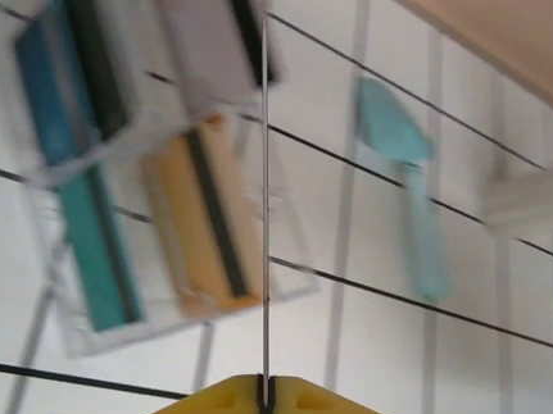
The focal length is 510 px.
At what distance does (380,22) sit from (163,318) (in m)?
0.35

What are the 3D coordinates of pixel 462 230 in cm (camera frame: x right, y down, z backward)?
(17.4, 2.2, -48.1)

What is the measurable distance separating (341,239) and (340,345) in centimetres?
8.1

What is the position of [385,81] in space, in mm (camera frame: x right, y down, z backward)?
(100, -116, -474)

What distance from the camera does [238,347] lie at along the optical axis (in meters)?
0.33

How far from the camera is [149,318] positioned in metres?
0.30

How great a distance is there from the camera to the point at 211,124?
246mm

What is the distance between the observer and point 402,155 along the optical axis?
429 millimetres

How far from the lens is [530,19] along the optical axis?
56.7 centimetres

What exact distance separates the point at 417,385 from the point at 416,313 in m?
0.06

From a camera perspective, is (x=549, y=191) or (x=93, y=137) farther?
(x=549, y=191)

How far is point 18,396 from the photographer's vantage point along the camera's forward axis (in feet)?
0.83

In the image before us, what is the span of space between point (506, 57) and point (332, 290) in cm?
40.5

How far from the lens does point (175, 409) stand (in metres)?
0.08

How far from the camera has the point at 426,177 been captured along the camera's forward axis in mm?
472

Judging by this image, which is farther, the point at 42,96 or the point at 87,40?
the point at 42,96

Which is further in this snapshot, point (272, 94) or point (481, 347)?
point (481, 347)
